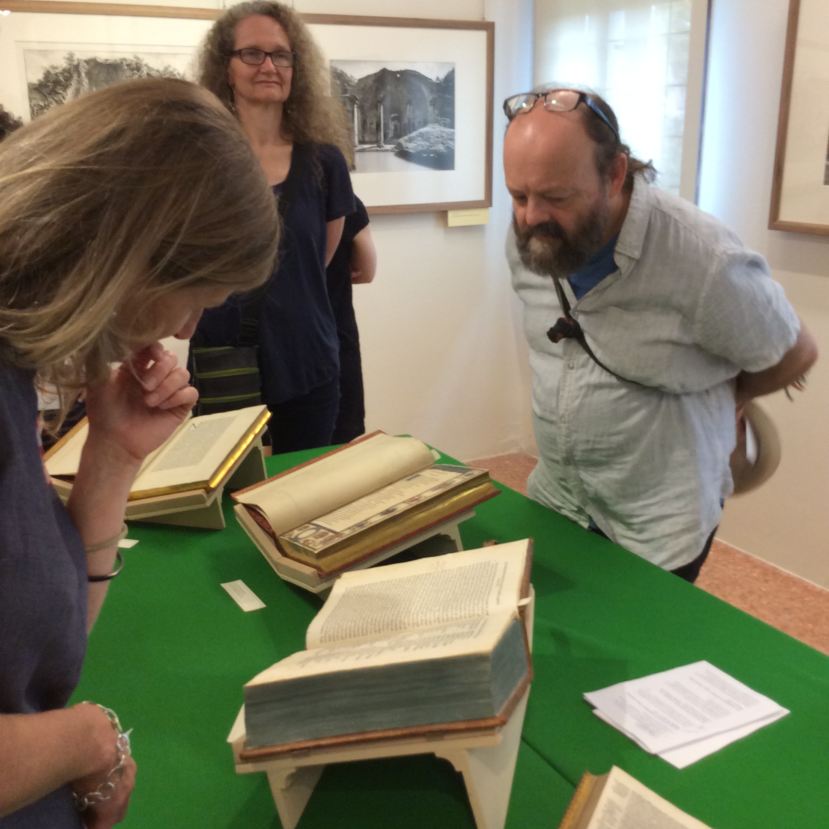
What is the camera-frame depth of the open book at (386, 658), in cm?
75.7
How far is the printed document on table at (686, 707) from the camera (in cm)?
92.3
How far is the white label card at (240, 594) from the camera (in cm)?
123.9
